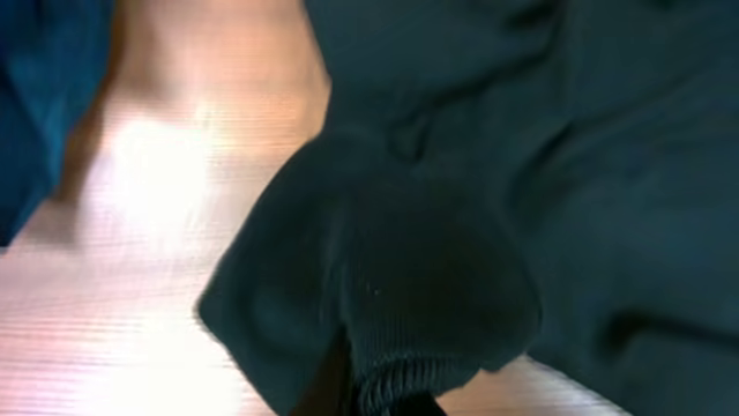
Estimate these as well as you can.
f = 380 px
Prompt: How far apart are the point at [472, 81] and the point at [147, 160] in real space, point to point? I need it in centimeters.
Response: ~24.7 cm

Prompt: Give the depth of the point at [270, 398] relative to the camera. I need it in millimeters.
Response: Its depth is about 278 mm.

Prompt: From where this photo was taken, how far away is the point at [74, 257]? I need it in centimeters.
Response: Maybe 26.7 cm.

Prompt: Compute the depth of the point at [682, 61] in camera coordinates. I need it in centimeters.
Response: Somewhere near 30.4 cm.

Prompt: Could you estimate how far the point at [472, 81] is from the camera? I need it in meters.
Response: 0.280 m from the camera.

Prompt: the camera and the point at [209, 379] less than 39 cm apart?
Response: Yes.

